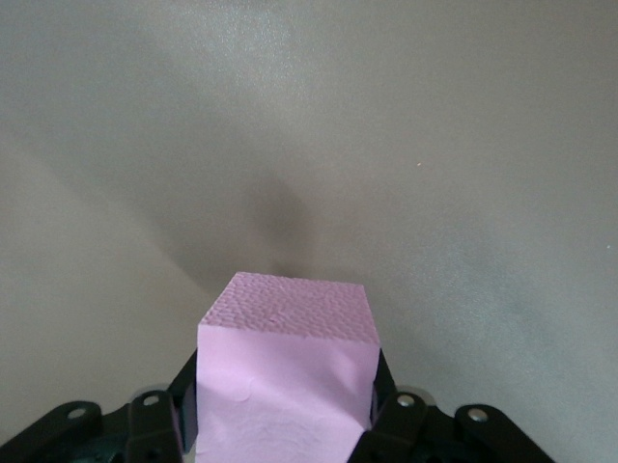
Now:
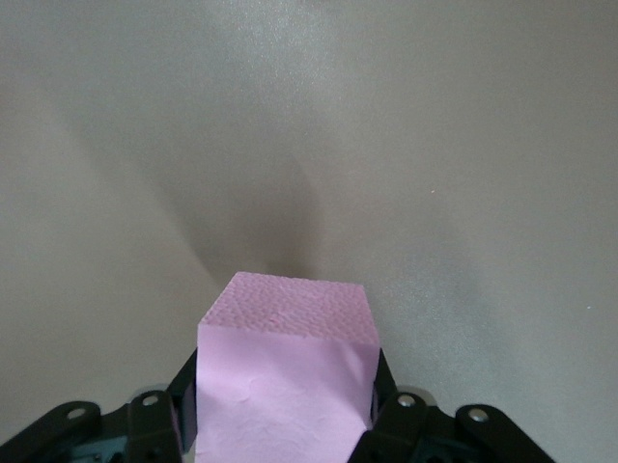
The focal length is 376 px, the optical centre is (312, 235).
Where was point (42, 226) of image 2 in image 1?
[50, 281]
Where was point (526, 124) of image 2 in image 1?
[499, 75]
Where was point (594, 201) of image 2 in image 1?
[588, 137]
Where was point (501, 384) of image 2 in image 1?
[534, 344]
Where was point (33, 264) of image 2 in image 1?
[51, 319]
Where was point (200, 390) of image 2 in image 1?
moved
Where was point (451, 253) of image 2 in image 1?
[452, 222]
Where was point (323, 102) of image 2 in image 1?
[290, 101]
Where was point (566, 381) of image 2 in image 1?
[602, 327]
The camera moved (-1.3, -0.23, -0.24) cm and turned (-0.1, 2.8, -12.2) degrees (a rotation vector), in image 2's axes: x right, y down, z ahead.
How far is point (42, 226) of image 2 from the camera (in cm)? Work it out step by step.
Match in image 1: (50, 281)
Lens distortion: small
Without the rotation = (50, 281) rotated by (0.1, -2.8, 12.2) degrees = (18, 222)
Parallax in x = 18 − 42 = -24 px
Pixels from centre = 18 − 312 = -294 px
Depth = (focal length × move right − pixels from centre × move ahead) ÷ parallax = (376 × (-1.3) − (-294) × (-0.24)) ÷ (-24) = (-488.8 − 70.56) ÷ (-24) = -559.36 ÷ (-24) = 23.3 cm
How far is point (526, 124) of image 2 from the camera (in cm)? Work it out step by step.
Match in image 1: (499, 75)
Lens distortion: small
Without the rotation = (499, 75) rotated by (0.1, -2.8, 12.2) degrees = (505, 118)
Parallax in x = 505 − 526 = -21 px
Pixels from centre = 505 − 312 = 193 px
Depth = (focal length × move right − pixels from centre × move ahead) ÷ parallax = (376 × (-1.3) − 193 × (-0.24)) ÷ (-21) = (-488.8 − (-46.32)) ÷ (-21) = -442.48 ÷ (-21) = 21.1 cm
